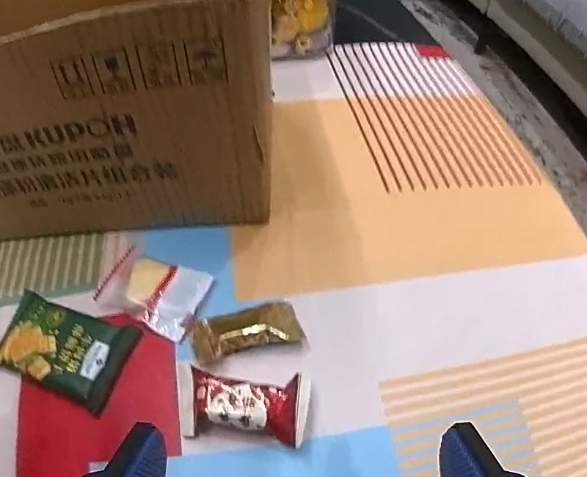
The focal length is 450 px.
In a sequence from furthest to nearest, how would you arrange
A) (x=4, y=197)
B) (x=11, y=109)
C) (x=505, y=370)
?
(x=4, y=197), (x=505, y=370), (x=11, y=109)

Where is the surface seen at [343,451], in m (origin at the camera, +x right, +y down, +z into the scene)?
(0.024, 0.099, 0.194)

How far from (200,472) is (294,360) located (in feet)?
0.243

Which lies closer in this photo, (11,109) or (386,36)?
(11,109)

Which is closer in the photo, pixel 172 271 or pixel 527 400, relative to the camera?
pixel 527 400

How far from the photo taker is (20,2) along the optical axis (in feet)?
0.885

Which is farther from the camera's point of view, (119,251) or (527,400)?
(119,251)

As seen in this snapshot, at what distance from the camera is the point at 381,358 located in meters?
0.225

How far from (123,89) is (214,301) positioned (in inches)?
4.89

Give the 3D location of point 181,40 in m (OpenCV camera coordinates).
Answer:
(-0.047, -0.085, 0.176)

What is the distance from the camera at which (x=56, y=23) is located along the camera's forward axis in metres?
0.163

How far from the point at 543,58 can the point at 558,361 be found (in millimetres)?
1016

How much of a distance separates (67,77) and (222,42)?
0.245 feet

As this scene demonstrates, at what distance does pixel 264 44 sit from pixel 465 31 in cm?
145.1

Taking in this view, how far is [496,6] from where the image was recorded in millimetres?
1086

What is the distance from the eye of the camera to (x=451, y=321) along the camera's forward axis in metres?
0.238

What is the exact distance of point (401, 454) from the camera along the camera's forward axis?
0.629 ft

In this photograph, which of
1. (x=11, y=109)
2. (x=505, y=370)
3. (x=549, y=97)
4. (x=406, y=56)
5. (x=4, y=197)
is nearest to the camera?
(x=11, y=109)

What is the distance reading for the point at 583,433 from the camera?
19.1 centimetres

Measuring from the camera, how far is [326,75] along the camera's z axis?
40.0cm

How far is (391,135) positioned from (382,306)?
156mm

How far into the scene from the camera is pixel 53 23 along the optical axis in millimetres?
163

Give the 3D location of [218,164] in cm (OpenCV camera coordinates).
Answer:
(-4.0, -4.0, 23.8)
